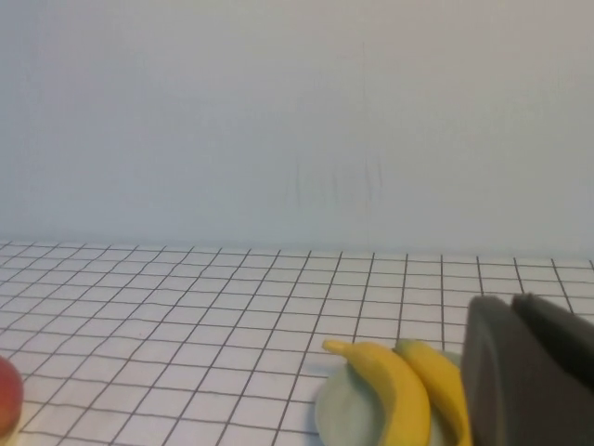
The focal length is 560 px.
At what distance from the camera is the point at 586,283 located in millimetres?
705

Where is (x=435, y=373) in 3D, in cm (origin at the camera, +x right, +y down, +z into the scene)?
(12.2, 12.1, 49.2)

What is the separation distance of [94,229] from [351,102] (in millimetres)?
477

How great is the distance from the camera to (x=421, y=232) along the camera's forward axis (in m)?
0.784

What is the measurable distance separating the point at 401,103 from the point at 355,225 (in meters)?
0.183

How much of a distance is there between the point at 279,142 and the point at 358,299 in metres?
0.242

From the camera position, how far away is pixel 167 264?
32.67 inches

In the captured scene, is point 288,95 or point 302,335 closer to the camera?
point 302,335

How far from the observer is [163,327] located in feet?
2.181

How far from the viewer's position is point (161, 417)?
519mm

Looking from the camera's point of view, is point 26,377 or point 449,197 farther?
point 449,197

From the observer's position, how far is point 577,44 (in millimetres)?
642

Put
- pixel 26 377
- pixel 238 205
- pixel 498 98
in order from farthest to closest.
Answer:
pixel 238 205
pixel 498 98
pixel 26 377

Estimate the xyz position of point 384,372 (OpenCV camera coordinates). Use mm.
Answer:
(78, 120, 495)

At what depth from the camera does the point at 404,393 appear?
1.503 ft

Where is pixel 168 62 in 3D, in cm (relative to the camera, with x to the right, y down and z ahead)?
(-17.0, -23.1, 76.1)

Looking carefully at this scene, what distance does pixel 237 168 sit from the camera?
0.810 meters

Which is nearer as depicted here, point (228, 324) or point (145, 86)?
point (228, 324)

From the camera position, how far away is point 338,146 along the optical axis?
757mm

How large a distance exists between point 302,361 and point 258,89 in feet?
1.203

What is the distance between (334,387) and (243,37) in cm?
45.0

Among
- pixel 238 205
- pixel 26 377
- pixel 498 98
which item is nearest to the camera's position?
pixel 26 377

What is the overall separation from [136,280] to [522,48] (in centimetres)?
57.3
